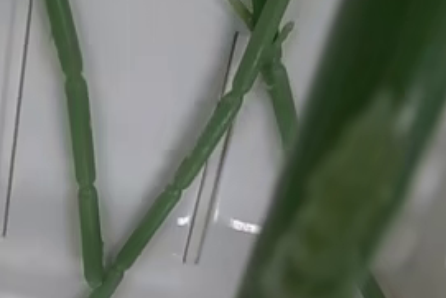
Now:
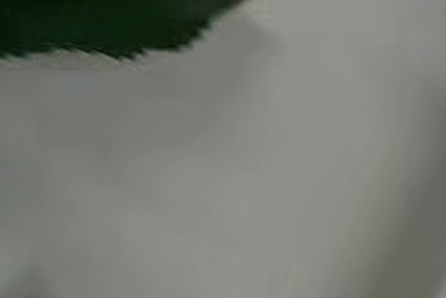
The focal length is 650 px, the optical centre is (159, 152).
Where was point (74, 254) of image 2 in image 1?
out of view
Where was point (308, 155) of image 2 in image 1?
out of view
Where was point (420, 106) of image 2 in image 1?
out of view
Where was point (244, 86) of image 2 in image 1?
out of view
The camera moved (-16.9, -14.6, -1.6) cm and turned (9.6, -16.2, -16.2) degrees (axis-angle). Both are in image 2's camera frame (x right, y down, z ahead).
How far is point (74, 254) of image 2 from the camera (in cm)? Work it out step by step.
Match in image 1: out of view, so can't triangulate
Estimated depth ≈ 24.2 cm
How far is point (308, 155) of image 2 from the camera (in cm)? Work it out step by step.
Match in image 1: out of view, so can't triangulate
Estimated depth ≈ 21.0 cm
